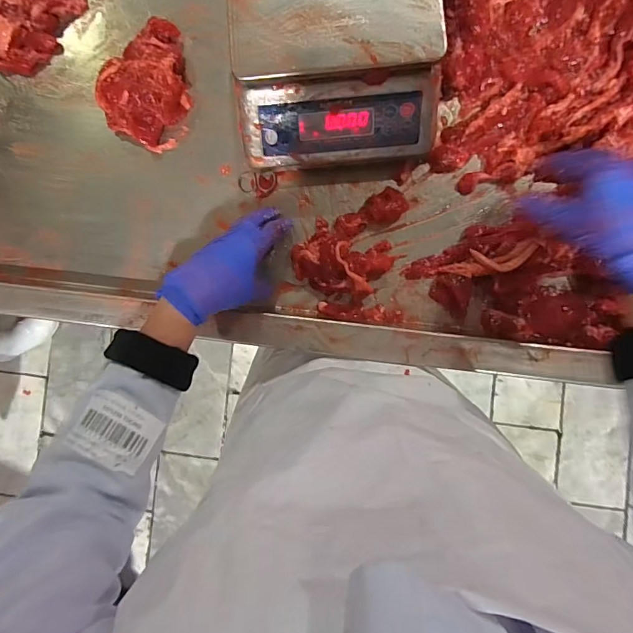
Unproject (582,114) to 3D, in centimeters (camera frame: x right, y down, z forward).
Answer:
(30.8, -23.7, 49.5)

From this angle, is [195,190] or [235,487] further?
[195,190]

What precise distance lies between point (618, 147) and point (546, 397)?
1.031 m

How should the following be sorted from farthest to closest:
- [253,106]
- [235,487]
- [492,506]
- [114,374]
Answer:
[253,106], [114,374], [235,487], [492,506]

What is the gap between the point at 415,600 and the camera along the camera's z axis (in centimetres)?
14.7

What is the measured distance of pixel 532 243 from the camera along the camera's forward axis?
506mm

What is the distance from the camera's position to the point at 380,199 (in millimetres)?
519

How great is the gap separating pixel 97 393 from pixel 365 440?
23.0 cm

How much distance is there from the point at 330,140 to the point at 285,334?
0.235 meters

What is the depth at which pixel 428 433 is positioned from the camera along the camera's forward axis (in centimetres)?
30.9

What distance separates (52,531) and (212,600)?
177 millimetres

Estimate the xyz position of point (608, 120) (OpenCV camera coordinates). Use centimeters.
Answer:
(33.1, -22.5, 48.7)

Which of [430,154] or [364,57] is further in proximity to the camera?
[430,154]

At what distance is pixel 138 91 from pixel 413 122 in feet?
1.092

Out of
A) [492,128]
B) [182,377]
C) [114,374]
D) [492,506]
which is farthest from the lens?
[492,128]

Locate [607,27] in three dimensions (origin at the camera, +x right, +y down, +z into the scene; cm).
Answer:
(33.1, -33.1, 47.4)

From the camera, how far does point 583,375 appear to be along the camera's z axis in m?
0.493

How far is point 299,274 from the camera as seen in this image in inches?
20.64

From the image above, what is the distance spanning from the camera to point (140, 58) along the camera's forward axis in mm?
484

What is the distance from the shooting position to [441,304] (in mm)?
534

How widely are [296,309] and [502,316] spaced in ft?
0.807

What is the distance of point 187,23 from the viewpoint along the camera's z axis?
52.2cm

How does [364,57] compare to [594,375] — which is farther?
[594,375]
